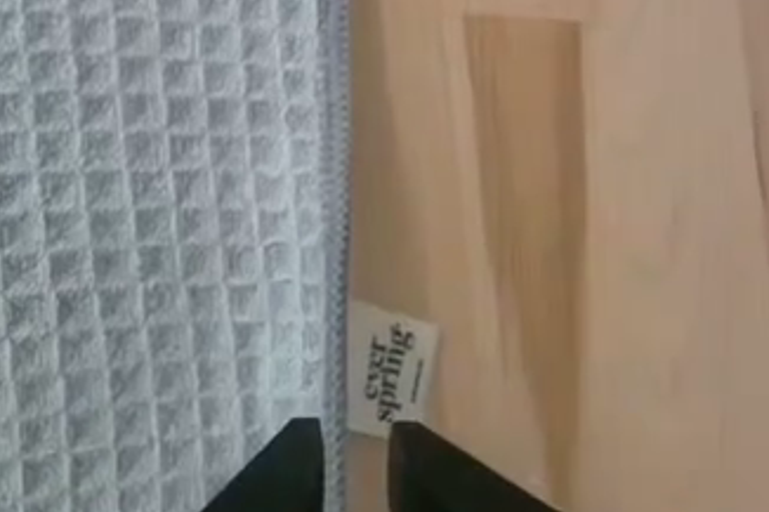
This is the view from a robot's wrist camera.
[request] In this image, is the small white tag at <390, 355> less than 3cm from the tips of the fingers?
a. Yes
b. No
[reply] b. No
